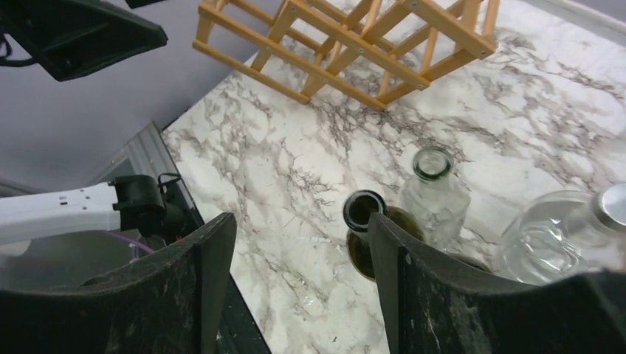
Q1. If the wrist camera were aimed at the silver cap at (609, 199), which way should it pan to aim at the dark bottle at (364, 203), right or left?
A1. left

Q2. To push the silver cap at (609, 199) away from the dark bottle at (364, 203), should I put my hand on the right or left side of the silver cap at (609, 199), as seen from the camera?
A2. left

